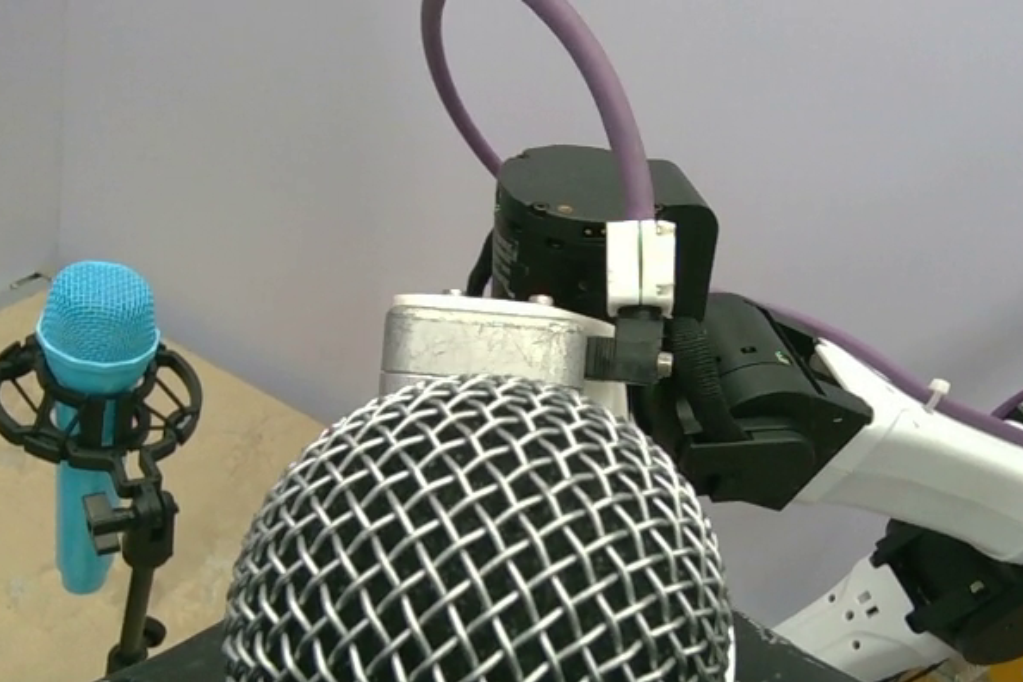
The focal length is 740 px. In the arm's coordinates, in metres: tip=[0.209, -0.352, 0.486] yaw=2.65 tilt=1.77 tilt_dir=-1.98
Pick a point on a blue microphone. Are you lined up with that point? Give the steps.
Blue microphone: at (97, 328)
Spot straight below the gripper: below the picture
Gap right in the picture ≈ -0.156 m
Gap up in the picture ≈ 0.185 m
Picture right, in the arm's axes = (cos(yaw), sin(yaw)) = (cos(2.65), sin(2.65)) = (-0.882, 0.472)
Picture up, in the arm's axes = (-sin(yaw), cos(yaw)) = (-0.472, -0.882)
Move = gap right × picture right + gap up × picture up = -0.156 × (-0.882, 0.472) + 0.185 × (-0.472, -0.882) = (0.050, -0.237) m
Target = tip + move = (0.209, -0.352) + (0.050, -0.237) = (0.259, -0.589) m
Distance to move = √(0.050² + (-0.237)²) = 0.242 m
Lined up (within 0.02 m)? 0.242 ≥ 0.02, so no
